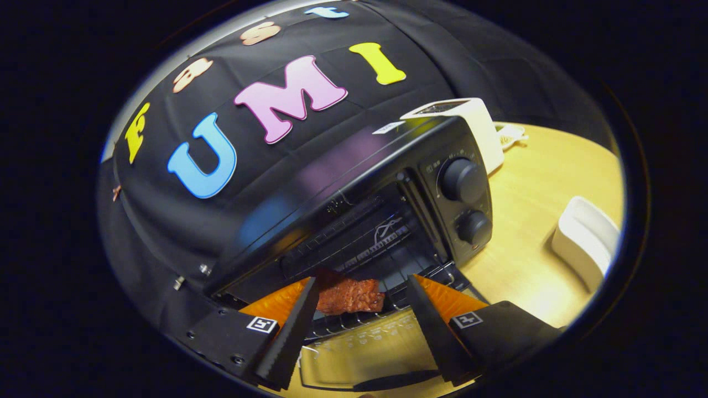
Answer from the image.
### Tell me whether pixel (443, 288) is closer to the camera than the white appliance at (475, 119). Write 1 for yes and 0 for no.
1

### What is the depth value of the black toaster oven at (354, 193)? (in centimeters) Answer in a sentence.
The distance from the camera to the black toaster oven at (354, 193) is 10.9 cm.

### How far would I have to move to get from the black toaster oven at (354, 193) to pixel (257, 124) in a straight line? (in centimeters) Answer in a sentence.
The actual distance between the black toaster oven at (354, 193) and pixel (257, 124) is close to 63.5 cm.

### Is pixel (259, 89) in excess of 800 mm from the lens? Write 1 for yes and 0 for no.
0

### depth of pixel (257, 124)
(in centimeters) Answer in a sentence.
The camera sees pixel (257, 124) at a depth of 51.2 cm.

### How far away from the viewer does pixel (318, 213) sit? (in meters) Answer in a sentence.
Relative to the camera, pixel (318, 213) sits at a depth of 0.110 m.

